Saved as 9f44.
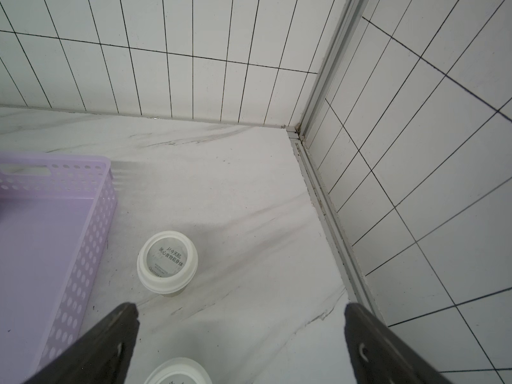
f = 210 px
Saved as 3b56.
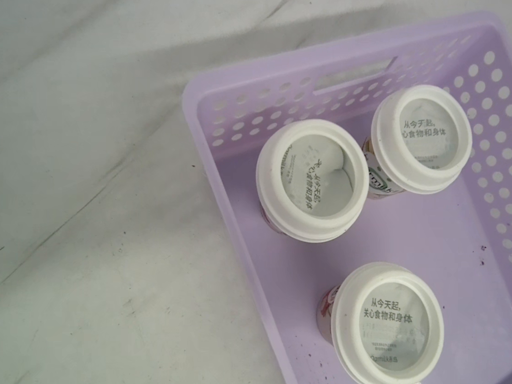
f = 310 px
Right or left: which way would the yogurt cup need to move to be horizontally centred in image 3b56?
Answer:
left
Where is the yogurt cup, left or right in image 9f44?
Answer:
left
